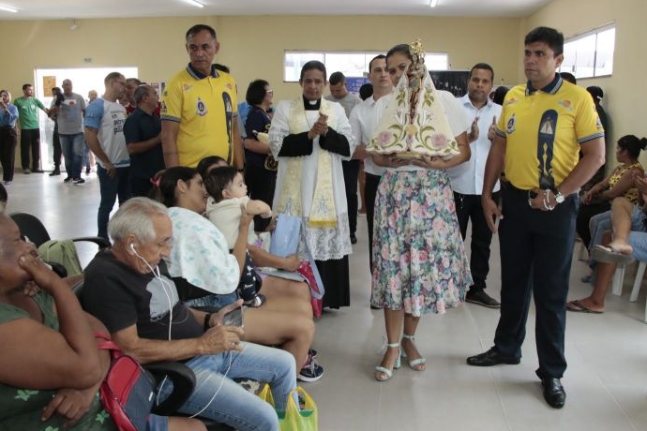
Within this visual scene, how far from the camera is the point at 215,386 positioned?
1725 millimetres

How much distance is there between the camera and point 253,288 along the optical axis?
2.42 meters

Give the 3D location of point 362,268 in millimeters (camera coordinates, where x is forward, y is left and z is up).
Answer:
(4754, -324, -439)

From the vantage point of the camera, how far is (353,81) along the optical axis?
997 centimetres

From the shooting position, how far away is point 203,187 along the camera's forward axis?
234 cm

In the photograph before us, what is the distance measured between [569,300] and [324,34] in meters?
8.31

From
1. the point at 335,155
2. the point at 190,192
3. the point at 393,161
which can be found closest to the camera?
the point at 190,192

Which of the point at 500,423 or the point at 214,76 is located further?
the point at 214,76

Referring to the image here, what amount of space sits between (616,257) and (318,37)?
8.55 m

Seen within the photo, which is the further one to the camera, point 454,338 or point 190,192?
point 454,338

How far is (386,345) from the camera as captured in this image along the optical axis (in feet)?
9.55

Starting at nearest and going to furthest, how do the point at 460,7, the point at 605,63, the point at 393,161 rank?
the point at 393,161, the point at 605,63, the point at 460,7

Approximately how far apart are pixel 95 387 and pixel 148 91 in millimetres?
3090

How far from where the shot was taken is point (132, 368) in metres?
1.49

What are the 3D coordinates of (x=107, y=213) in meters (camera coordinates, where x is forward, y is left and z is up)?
(4.89, 1.82, 0.02)

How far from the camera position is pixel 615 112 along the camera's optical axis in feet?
19.9

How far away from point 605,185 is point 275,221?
3.10 meters

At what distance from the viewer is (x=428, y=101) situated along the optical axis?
263cm

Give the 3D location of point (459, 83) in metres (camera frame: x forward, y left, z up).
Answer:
(9.18, -2.22, 2.14)

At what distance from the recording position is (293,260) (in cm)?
267

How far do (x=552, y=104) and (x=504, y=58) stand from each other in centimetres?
920

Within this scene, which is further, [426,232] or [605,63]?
[605,63]

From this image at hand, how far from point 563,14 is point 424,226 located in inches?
282
